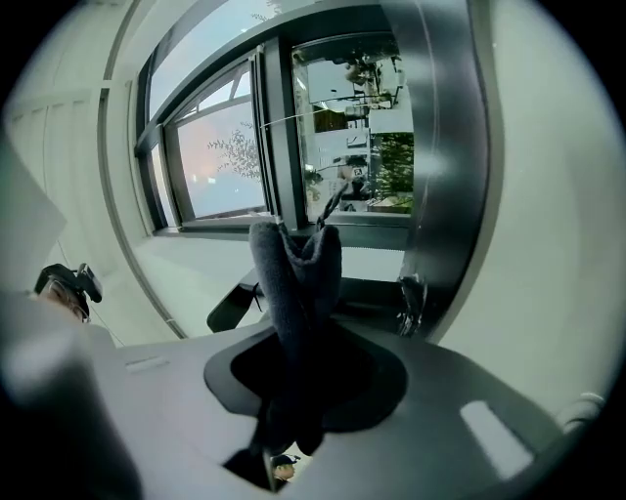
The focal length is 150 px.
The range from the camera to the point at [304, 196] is 540 mm.
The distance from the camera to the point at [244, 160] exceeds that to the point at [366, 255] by 150 mm.
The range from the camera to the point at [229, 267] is 399 mm.
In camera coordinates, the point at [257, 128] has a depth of 403 mm.
